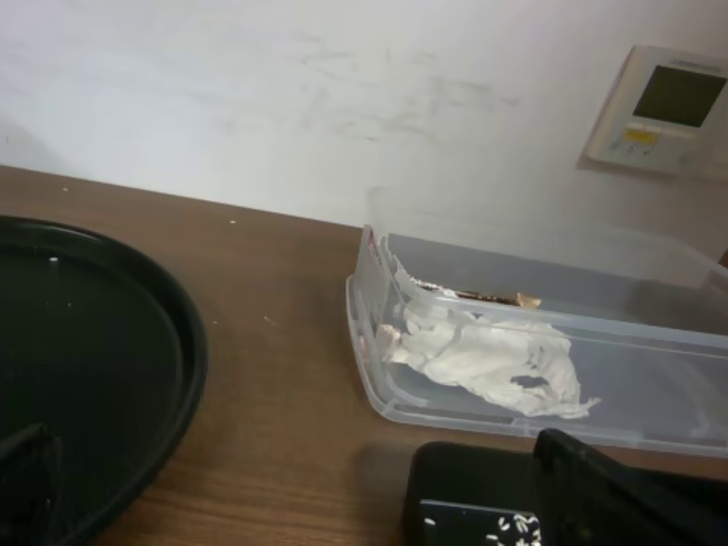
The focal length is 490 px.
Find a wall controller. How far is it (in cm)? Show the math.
Location: (669, 108)
Edges: (680, 174), (703, 56)
Size in the image = √((703 - 680)² + (174 - 56)²) = 120 px
True size ≈ 12.6 cm
Depth = focal length × true size / size in the image = 490 × 12.6 / 120 = 51.5 cm
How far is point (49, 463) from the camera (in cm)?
9.2
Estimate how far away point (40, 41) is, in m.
0.539
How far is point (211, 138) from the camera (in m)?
0.584
